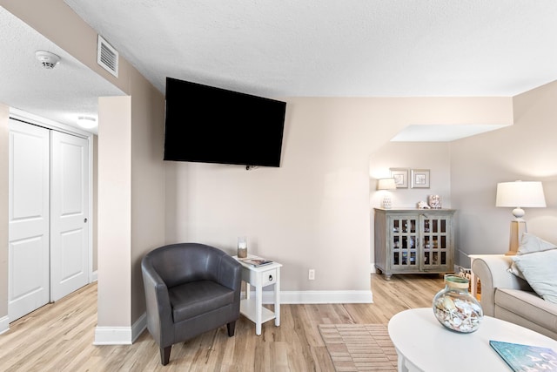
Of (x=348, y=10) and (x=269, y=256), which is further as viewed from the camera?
(x=269, y=256)

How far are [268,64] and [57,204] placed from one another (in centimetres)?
286

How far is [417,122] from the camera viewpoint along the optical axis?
2.95 m

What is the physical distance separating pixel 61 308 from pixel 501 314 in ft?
13.7

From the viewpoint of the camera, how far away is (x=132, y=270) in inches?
85.6

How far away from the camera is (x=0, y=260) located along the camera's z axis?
228 centimetres

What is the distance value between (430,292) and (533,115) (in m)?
2.25

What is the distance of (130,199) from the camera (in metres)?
2.15

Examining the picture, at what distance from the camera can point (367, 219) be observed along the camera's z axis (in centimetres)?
296

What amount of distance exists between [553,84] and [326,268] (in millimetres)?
2908

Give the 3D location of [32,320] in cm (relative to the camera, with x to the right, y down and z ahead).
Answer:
(-241, 131, 250)

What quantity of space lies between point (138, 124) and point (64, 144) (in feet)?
4.94

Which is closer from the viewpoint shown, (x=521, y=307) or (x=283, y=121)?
(x=521, y=307)

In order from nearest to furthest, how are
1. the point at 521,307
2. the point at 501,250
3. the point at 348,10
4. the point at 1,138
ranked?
the point at 348,10 → the point at 521,307 → the point at 1,138 → the point at 501,250

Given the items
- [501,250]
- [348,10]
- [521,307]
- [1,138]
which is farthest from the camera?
[501,250]

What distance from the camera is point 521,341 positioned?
137 centimetres

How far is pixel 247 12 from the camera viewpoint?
1.55 metres

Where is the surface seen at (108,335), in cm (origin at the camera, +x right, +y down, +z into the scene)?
(-142, 125, 213)

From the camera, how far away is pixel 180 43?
1.88 m

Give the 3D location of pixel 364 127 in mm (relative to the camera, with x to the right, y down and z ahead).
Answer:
(995, -677, 2967)

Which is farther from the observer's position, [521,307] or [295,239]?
[295,239]

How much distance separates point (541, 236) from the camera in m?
2.56

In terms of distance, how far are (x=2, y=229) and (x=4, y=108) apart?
1086 mm
